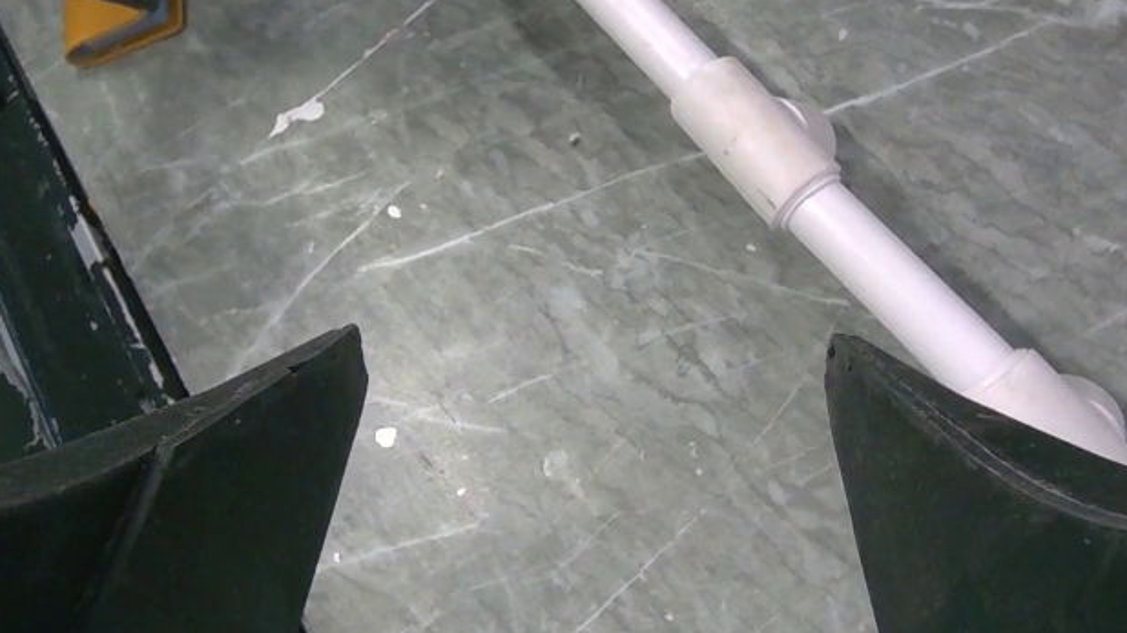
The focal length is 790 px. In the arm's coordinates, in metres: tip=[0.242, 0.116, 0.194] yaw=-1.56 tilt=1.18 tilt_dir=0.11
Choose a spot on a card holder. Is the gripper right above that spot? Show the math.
Card holder: pixel (126, 22)
Spot straight below the gripper: (709, 430)
Offset right in the picture ≈ -0.313 m
Offset up in the picture ≈ 0.220 m
Picture right, in the arm's axes = (cos(yaw), sin(yaw)) = (cos(-1.56), sin(-1.56)) = (0.011, -1.000)
Picture up, in the arm's axes = (-sin(yaw), cos(yaw)) = (1.000, 0.011)
Move = offset right * picture right + offset up * picture up = -0.313 * (0.011, -1.000) + 0.220 * (1.000, 0.011) = (0.217, 0.315) m
Goal = tip + move = (0.242, 0.116) + (0.217, 0.315) = (0.459, 0.431) m
Distance to move = sqrt(0.217^2 + 0.315^2) = 0.383 m
Lined up (within 0.02 m)? 0.383 >= 0.02, so no
